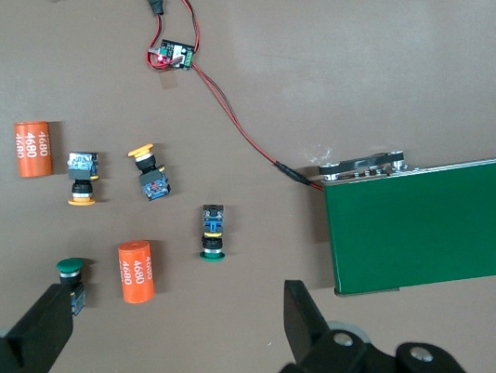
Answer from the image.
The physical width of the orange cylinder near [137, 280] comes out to 44 millimetres.
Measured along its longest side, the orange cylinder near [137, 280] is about 87 millimetres.
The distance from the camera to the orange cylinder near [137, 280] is 516 millimetres.
